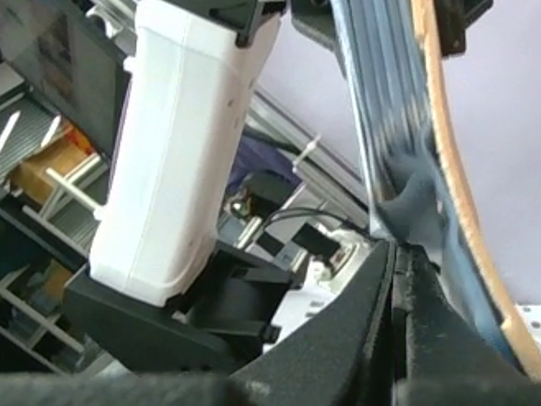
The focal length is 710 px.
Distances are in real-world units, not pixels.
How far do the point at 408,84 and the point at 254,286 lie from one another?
32.5 cm

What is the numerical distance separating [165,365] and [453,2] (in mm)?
319

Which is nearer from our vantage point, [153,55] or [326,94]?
[153,55]

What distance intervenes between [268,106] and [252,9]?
43.3 centimetres

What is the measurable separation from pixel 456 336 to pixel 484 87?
23.62 inches

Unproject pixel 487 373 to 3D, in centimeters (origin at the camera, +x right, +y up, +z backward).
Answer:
(2.5, -2.0, -7.9)

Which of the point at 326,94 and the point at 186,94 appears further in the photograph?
the point at 326,94

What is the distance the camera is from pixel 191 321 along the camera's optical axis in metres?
0.435

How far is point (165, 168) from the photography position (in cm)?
38.0

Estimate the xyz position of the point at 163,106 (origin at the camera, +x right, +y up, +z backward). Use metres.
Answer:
(-0.050, 0.048, -0.362)

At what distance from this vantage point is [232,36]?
0.337m

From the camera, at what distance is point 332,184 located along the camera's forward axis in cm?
76.7

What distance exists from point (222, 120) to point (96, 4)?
0.461 metres

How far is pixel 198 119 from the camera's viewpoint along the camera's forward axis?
0.363m

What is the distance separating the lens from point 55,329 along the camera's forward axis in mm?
4812

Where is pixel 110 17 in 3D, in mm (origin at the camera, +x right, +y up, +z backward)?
(-158, 191, -766)

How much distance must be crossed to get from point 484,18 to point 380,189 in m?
0.523

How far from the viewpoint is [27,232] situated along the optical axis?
4585mm

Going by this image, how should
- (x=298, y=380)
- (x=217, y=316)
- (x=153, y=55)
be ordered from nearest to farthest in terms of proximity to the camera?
(x=298, y=380), (x=153, y=55), (x=217, y=316)

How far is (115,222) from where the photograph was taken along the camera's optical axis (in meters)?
0.406

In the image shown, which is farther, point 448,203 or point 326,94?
point 326,94

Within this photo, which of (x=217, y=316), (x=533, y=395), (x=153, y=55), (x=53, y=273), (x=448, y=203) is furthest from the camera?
(x=53, y=273)

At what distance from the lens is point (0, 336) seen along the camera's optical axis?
466.7 cm
